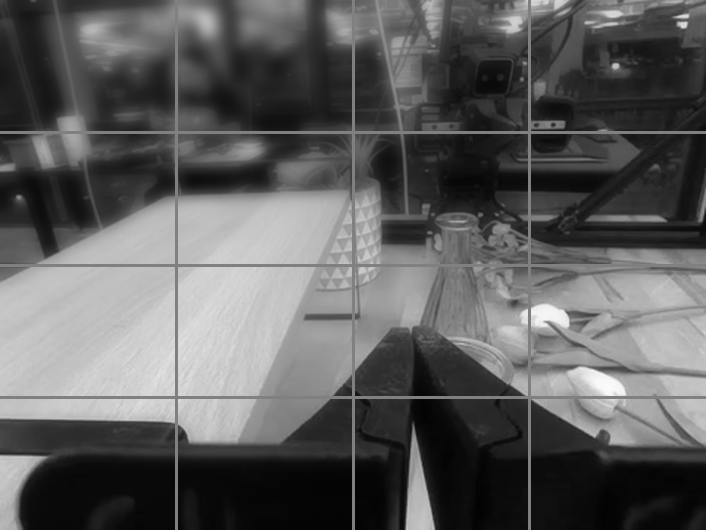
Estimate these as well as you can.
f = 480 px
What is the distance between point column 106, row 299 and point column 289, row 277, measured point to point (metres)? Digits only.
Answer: 0.10
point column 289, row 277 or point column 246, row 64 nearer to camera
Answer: point column 289, row 277
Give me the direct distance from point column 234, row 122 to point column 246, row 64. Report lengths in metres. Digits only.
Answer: 0.63
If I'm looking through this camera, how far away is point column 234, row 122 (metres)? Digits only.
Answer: 2.99
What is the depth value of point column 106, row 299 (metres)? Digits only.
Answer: 0.26
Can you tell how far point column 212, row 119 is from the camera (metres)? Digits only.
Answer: 2.87
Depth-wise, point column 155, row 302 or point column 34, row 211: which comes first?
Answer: point column 155, row 302
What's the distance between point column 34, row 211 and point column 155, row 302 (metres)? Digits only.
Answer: 3.16
